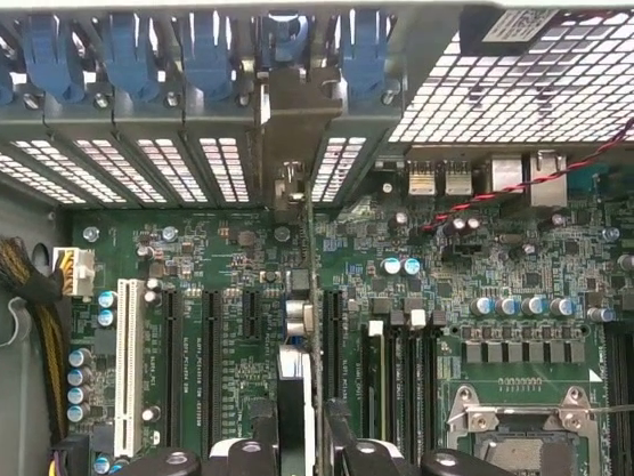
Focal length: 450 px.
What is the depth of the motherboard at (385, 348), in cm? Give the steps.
Real size ≈ 27.4 cm
Edge pixels: (72, 342), (611, 353)
Size in the image = √((611 - 72)² + (353 - 342)²) = 539 px
Depth = focal length × real size / size in the image = 450 × 27.4 / 539 = 22.9 cm
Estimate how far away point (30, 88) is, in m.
0.125
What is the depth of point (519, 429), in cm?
22.2
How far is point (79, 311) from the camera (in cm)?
23.0
